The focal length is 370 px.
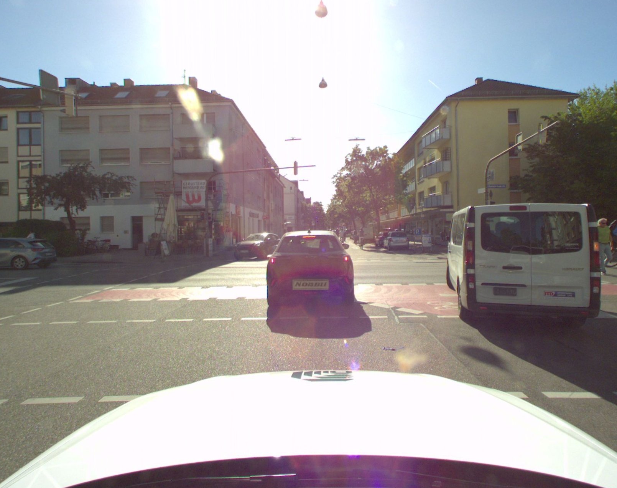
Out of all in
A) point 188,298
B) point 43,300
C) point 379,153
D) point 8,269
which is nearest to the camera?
point 188,298

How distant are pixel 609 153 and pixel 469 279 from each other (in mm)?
22652

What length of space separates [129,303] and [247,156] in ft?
102

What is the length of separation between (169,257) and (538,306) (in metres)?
22.3

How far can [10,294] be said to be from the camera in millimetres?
10661

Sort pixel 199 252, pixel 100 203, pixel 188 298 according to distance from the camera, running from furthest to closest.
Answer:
1. pixel 100 203
2. pixel 199 252
3. pixel 188 298

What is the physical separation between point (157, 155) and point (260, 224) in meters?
17.3

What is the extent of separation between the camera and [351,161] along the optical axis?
39012 mm

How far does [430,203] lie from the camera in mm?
32775

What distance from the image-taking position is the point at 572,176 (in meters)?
25.0

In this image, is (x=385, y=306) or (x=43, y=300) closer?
(x=385, y=306)

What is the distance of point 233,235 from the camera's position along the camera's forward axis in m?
32.7

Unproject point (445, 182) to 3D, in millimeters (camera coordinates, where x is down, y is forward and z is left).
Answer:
(-5509, 33324, -12507)

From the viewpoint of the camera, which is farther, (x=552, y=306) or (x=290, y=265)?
(x=290, y=265)

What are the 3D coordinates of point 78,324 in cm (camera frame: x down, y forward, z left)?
(140, 681, 410)

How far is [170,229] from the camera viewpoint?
2660cm

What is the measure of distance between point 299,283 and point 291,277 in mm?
204

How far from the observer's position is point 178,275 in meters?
13.2

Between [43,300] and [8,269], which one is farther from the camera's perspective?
[8,269]

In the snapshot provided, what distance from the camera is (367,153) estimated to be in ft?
134

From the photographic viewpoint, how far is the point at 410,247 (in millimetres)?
31455

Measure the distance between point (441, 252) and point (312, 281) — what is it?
19.5m

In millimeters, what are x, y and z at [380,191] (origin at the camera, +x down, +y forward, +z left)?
(-5221, 36526, -7224)
